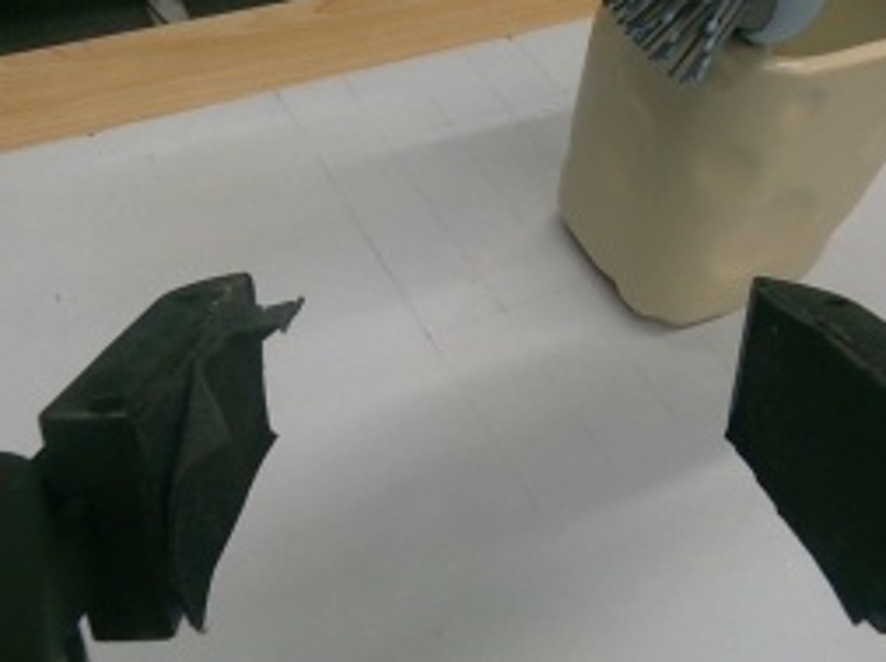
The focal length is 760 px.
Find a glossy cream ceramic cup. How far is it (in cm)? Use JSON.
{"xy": [716, 176], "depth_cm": 21.2}
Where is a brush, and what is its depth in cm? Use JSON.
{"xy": [681, 1], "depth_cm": 16.1}
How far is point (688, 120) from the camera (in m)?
0.208
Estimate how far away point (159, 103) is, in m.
0.354
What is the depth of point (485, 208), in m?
0.304
